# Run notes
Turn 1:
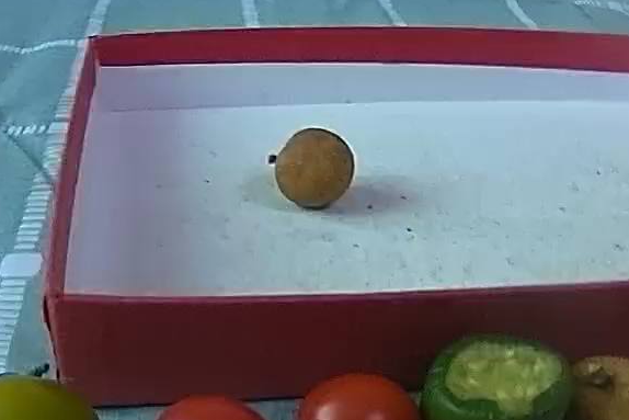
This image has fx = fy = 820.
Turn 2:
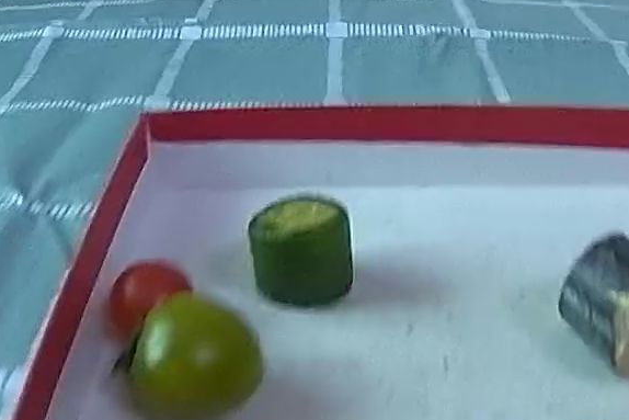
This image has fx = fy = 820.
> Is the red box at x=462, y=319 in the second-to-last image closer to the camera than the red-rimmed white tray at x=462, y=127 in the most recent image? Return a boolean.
true
